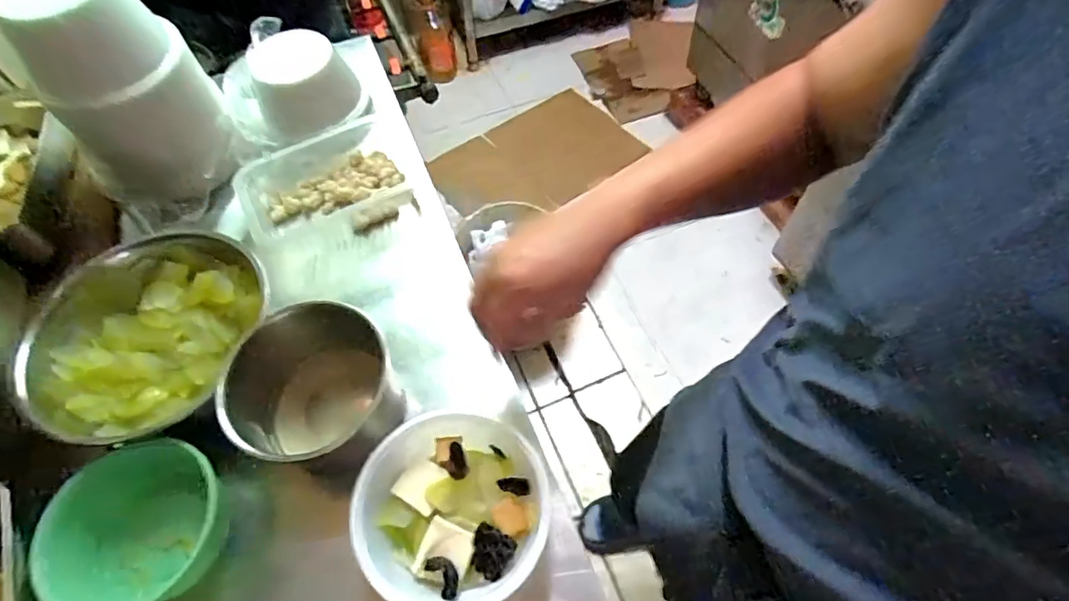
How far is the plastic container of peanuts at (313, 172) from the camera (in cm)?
71.6
